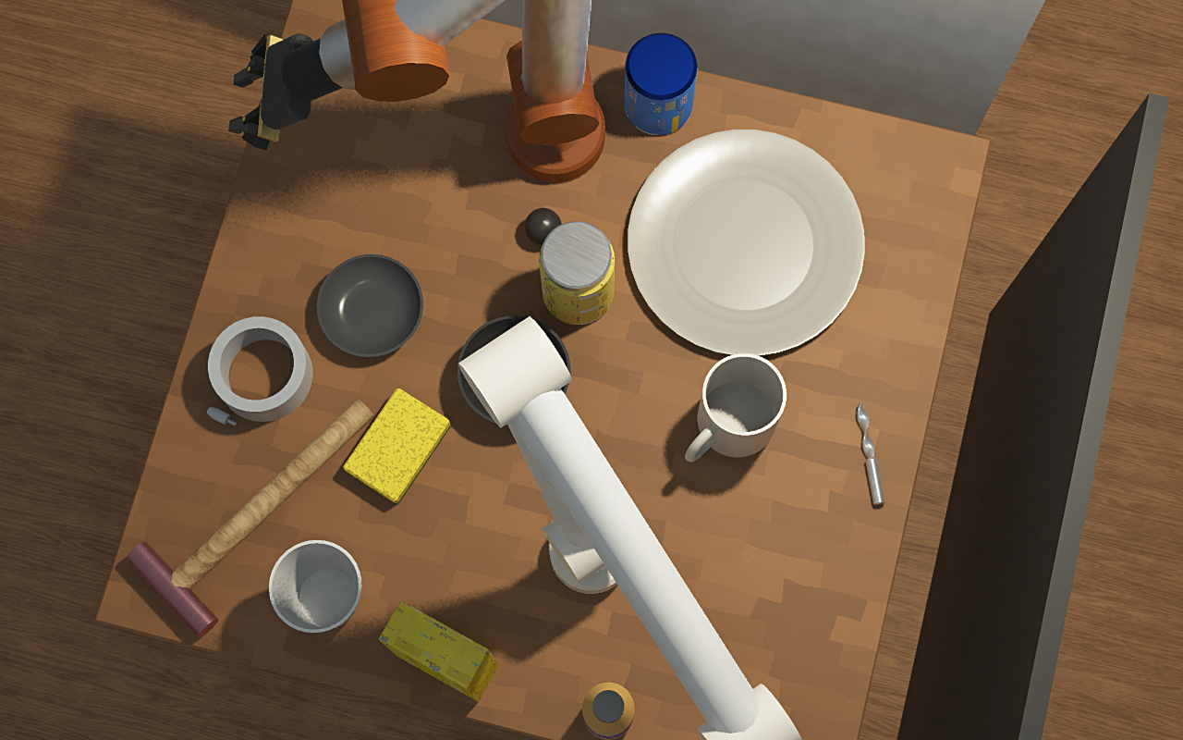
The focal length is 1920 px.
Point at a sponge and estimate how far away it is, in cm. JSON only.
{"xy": [396, 446], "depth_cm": 196.8}
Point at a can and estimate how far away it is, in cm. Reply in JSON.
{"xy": [660, 83], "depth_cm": 196.9}
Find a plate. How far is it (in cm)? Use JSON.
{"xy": [746, 242], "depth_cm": 203.9}
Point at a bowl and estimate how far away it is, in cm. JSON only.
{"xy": [370, 305], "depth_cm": 202.5}
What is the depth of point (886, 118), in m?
2.075
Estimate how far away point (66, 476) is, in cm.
263.1
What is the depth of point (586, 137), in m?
2.036
